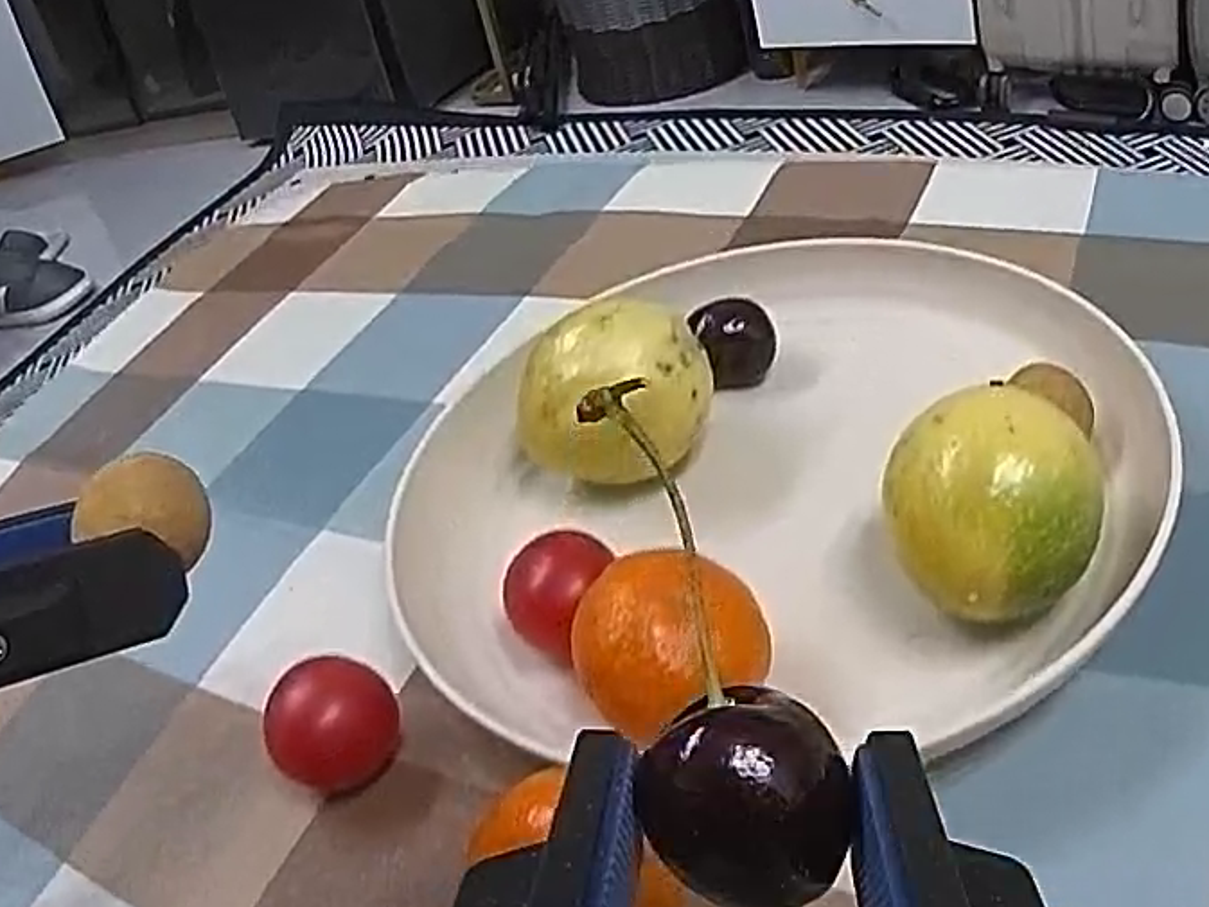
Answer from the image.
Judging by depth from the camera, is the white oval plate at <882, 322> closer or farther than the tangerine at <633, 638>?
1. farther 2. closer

1

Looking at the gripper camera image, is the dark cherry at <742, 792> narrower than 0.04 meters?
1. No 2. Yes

2

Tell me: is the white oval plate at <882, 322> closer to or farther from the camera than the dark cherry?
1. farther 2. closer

1

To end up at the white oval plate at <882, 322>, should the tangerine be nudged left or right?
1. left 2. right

2

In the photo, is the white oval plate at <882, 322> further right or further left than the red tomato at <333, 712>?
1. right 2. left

1

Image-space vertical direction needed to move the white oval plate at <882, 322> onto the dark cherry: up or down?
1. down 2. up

1

